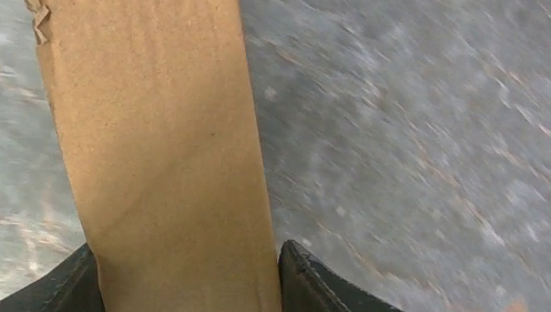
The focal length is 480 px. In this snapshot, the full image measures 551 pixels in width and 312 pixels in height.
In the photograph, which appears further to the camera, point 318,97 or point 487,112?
point 487,112

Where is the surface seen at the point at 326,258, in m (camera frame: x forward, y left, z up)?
(0.260, -0.026, -0.055)

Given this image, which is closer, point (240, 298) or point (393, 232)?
point (240, 298)

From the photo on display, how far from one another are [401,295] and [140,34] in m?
0.226

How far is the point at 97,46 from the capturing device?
11.1 cm

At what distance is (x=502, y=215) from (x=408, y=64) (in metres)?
0.109

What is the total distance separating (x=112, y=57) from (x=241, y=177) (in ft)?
0.143

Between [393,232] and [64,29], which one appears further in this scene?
[393,232]

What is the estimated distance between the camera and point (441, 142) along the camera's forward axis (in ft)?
0.883

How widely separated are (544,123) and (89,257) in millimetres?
262

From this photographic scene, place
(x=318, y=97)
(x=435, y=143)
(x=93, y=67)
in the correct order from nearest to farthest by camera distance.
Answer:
1. (x=93, y=67)
2. (x=318, y=97)
3. (x=435, y=143)

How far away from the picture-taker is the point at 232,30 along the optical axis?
11.7 cm

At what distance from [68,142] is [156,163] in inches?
0.90

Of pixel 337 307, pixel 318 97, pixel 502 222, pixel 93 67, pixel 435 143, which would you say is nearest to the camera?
pixel 337 307

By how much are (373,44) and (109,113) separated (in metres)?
0.161

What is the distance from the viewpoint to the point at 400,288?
0.281 meters

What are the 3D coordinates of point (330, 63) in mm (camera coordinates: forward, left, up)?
(239, -25, 43)

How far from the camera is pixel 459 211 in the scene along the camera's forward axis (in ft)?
0.926

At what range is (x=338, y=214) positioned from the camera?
25.7 centimetres

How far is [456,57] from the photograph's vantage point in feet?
0.858

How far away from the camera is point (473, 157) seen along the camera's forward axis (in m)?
0.278

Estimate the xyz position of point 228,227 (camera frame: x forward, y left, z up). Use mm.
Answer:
(127, 13, -19)

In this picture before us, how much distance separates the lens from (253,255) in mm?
130
